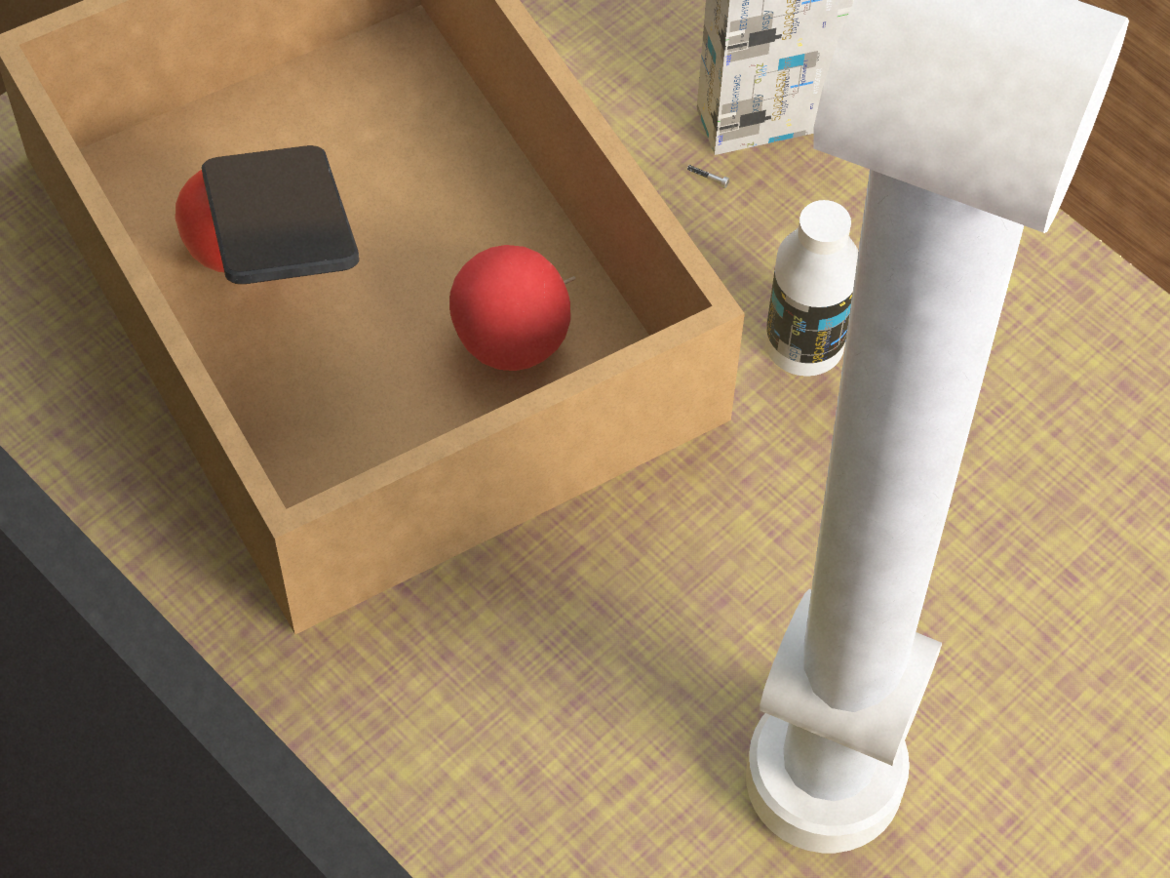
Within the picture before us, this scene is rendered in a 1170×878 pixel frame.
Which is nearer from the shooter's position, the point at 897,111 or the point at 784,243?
the point at 897,111

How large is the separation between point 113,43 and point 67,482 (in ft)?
0.93

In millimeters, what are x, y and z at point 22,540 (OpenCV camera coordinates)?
(-194, 35, 820)

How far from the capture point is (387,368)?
4.885ft

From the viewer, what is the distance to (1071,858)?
4.379ft

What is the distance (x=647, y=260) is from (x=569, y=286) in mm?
92

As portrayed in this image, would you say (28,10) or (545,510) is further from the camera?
(28,10)

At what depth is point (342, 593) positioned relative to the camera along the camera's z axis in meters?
1.39

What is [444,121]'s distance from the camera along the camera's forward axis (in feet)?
5.21

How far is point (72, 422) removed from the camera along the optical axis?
146.9cm

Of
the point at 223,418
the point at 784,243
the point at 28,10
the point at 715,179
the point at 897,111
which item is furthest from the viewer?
the point at 28,10

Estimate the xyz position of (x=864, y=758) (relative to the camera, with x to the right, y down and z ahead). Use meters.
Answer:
(0.149, 0.170, 1.268)

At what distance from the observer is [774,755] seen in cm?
132.6

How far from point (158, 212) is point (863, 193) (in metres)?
0.46

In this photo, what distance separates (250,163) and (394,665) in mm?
328

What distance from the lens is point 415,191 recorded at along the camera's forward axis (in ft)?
5.11

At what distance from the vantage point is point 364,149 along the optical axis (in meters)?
1.57
